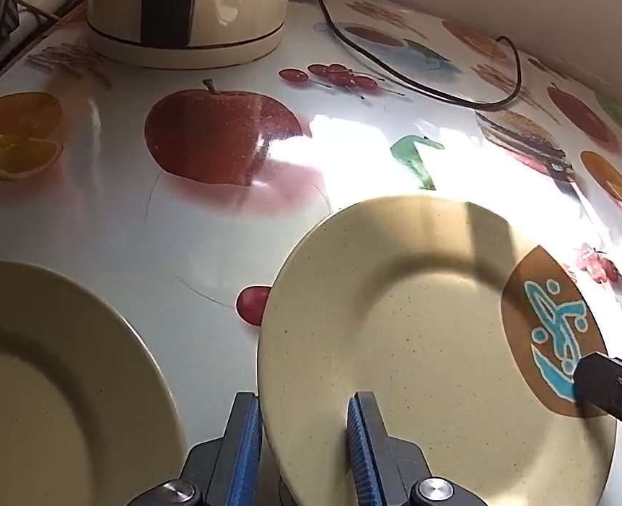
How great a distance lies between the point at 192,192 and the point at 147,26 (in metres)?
0.119

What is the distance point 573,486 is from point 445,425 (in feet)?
0.186

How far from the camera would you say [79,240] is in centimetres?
16.4

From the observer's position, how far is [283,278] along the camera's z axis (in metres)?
0.133

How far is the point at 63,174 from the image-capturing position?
0.599 feet

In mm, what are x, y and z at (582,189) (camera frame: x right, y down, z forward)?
(208, -53, 293)

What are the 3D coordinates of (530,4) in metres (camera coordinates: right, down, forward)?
(0.257, -0.297, 0.415)

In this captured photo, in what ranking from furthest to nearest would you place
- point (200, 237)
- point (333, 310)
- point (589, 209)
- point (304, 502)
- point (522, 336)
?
point (589, 209) > point (200, 237) > point (522, 336) > point (333, 310) > point (304, 502)

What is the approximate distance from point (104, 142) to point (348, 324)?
0.151m

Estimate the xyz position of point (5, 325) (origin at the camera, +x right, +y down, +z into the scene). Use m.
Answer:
(-0.105, 0.022, 0.124)

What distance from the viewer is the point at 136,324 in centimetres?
15.1

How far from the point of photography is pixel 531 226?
0.242 m

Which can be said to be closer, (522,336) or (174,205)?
(522,336)

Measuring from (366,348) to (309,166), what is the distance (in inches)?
4.41

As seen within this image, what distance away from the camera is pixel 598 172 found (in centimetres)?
32.0

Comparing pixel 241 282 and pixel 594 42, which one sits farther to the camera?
pixel 594 42

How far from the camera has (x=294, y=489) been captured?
0.102 m

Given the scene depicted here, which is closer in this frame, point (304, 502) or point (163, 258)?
point (304, 502)

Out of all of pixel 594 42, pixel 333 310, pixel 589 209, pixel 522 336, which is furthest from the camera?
pixel 594 42

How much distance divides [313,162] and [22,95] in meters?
0.177

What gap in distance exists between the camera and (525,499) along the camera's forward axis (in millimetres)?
120

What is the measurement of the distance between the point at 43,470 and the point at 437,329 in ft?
0.464

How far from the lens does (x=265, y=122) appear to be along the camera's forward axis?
0.770 feet
